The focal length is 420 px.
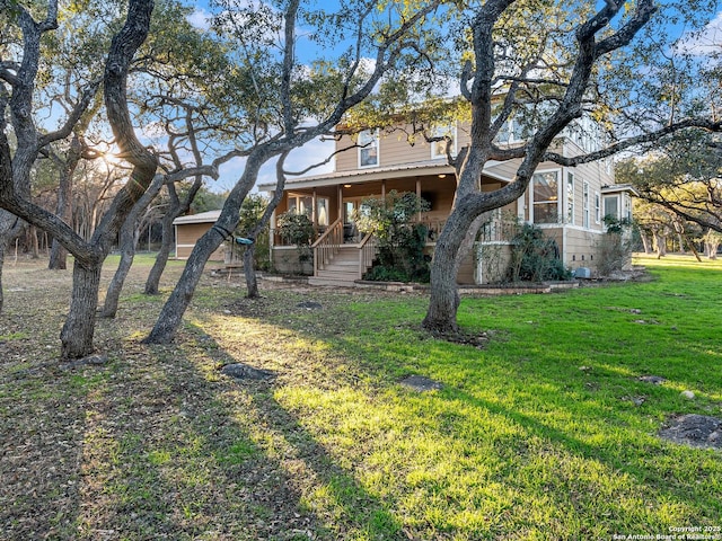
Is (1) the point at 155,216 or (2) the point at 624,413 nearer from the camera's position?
(2) the point at 624,413

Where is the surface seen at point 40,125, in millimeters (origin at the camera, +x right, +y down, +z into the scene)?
(-11094, -5011, 14578)

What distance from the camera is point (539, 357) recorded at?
5.48 meters

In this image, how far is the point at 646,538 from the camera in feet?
7.25

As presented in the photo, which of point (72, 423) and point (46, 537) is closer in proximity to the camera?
point (46, 537)

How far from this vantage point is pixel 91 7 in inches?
344

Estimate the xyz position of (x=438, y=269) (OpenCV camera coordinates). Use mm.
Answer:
(1262, -9, 6887)

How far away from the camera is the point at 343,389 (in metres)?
4.37

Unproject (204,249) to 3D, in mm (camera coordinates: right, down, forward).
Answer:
(-2311, -309, 6238)

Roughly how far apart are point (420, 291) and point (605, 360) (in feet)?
22.2

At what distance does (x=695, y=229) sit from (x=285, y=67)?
42.9 m

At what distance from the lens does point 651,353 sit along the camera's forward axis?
222 inches

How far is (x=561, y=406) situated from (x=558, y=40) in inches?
342

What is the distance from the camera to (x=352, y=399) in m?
4.08

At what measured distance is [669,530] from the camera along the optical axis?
2254mm

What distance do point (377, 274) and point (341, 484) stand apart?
10.8 metres

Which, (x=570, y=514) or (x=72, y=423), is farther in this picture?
(x=72, y=423)

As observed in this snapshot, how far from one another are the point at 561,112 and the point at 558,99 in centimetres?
342

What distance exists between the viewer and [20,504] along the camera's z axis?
2.48m

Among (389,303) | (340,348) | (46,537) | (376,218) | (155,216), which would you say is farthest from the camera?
(155,216)

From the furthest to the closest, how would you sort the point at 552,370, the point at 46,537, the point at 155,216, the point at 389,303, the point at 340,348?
the point at 155,216, the point at 389,303, the point at 340,348, the point at 552,370, the point at 46,537

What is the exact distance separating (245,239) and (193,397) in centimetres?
468

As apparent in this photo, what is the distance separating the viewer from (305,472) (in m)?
2.82
